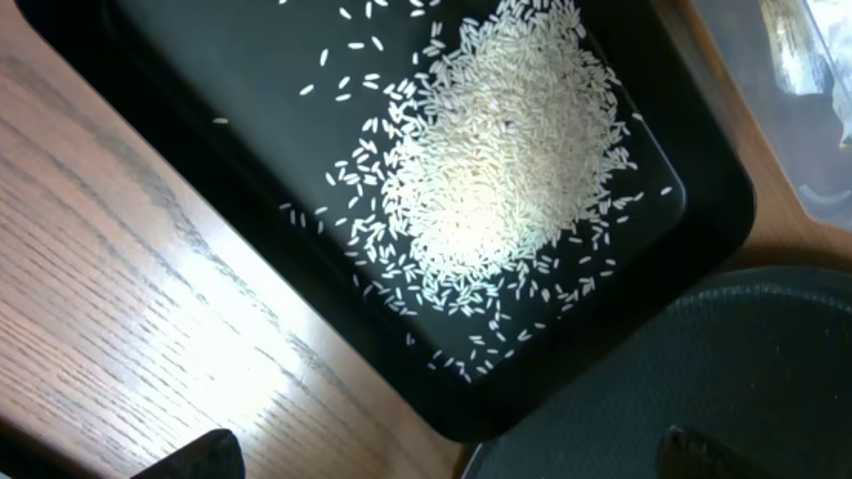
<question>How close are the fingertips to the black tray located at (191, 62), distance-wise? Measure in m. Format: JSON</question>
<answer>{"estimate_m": 0.209}</answer>
